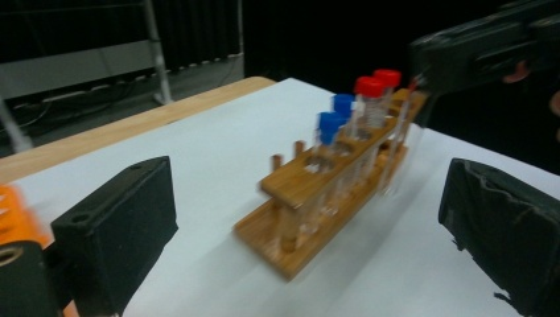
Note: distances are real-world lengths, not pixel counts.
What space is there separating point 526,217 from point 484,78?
0.10 m

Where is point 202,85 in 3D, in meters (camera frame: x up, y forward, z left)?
(0.535, 2.077, 0.561)

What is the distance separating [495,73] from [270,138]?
0.29 meters

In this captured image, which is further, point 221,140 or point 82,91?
point 82,91

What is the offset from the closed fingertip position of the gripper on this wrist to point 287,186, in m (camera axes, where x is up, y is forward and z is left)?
(-0.011, 0.079, 0.005)

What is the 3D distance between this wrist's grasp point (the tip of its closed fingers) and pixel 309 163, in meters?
0.10

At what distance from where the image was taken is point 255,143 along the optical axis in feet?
1.27

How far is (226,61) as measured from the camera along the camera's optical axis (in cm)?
252.1

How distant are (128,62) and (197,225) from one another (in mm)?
1645

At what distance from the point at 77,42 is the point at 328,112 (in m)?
1.98

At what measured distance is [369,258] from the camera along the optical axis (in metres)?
0.25

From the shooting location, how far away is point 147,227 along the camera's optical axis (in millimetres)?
74

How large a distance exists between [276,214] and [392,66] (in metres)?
0.89

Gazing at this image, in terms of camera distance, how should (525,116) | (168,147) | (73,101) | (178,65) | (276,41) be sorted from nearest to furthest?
(168,147)
(525,116)
(276,41)
(73,101)
(178,65)

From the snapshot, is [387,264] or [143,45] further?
[143,45]

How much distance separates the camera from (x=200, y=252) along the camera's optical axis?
247 millimetres

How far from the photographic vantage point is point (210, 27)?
2.29m

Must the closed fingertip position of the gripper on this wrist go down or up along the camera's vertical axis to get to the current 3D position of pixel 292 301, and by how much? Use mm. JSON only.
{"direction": "down", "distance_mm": 101}

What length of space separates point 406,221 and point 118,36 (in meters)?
2.09

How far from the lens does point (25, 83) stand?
1311mm

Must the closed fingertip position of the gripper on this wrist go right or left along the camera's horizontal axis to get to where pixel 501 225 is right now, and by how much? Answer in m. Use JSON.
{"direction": "right", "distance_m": 0.042}

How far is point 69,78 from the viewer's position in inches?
56.17

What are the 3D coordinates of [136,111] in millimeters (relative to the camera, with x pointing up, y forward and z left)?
(288, 1735, 871)

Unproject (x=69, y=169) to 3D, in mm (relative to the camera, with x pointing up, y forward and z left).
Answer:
(-12, 328, 243)

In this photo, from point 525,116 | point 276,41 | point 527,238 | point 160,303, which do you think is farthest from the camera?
point 276,41

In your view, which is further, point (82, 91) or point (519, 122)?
point (82, 91)

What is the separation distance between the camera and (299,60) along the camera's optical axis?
130.0 cm
